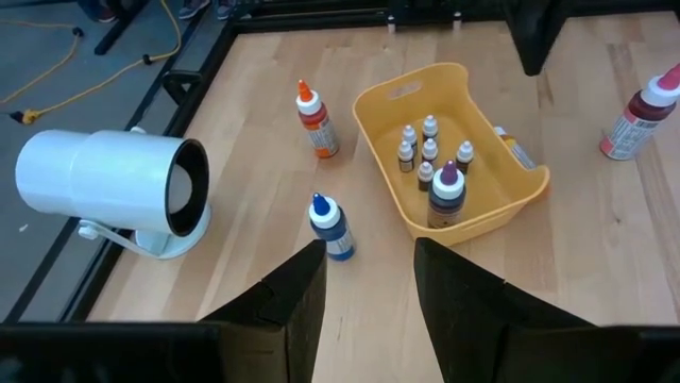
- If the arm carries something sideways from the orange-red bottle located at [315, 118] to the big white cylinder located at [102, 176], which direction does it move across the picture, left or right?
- Left.
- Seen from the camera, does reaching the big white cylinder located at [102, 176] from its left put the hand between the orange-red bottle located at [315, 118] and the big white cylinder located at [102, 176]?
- No.
